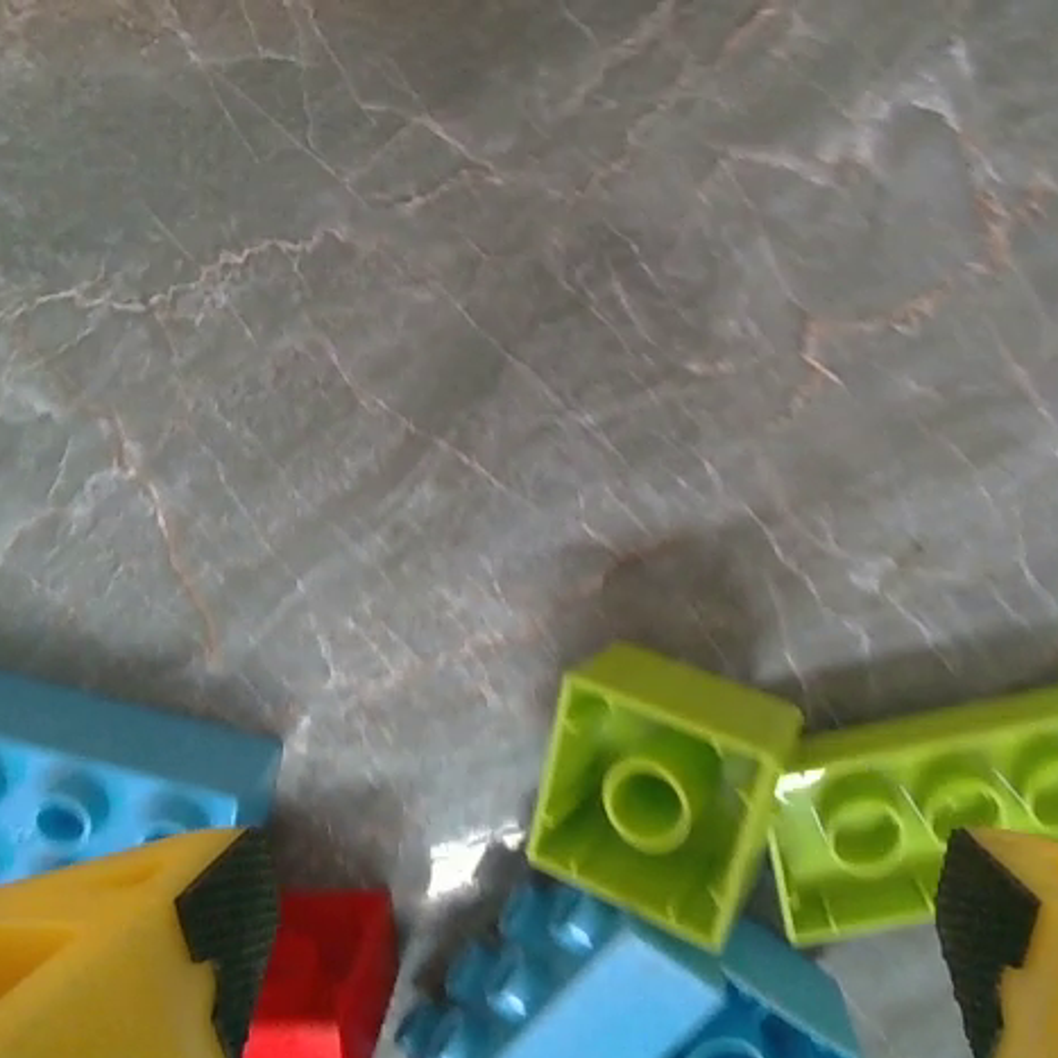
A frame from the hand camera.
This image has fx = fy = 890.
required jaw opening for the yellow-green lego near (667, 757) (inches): 1.3
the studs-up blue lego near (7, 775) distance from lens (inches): 5.3
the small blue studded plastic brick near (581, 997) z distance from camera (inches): 5.1
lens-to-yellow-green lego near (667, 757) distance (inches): 5.0
